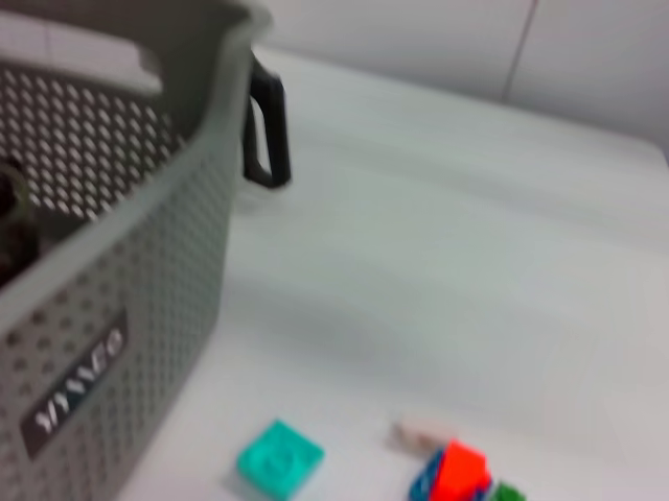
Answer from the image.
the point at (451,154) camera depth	67.1 centimetres
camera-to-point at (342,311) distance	42.7 centimetres
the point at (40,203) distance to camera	41.4 centimetres
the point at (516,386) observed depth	39.2 centimetres
